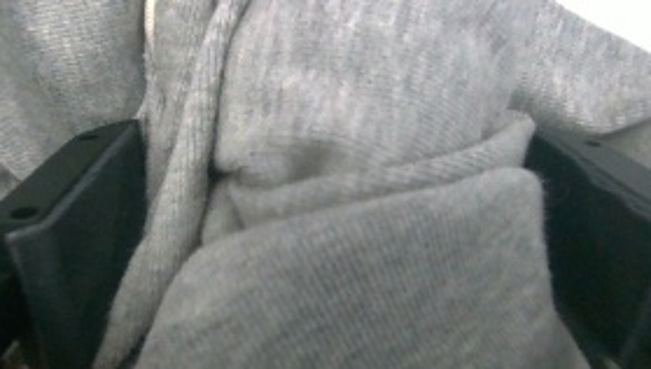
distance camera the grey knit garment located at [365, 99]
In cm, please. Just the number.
6.3
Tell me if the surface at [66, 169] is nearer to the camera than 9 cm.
Yes
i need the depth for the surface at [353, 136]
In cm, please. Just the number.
6.0
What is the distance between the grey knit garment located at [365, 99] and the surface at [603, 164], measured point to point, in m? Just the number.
0.038
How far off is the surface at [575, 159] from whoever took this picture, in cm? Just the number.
7.6
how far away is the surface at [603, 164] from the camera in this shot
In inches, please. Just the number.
3.0
